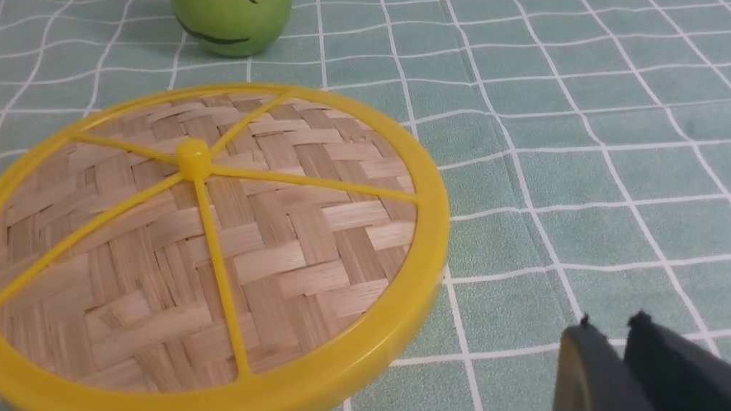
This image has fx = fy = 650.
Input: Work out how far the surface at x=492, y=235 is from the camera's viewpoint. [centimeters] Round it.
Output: about 30 cm
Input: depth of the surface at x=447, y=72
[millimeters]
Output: about 405 mm
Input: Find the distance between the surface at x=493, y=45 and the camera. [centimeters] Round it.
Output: about 43 cm
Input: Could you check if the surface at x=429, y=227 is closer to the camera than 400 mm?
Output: yes
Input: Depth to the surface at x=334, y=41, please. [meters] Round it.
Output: about 0.44 m
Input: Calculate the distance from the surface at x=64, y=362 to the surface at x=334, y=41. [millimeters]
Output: about 279 mm
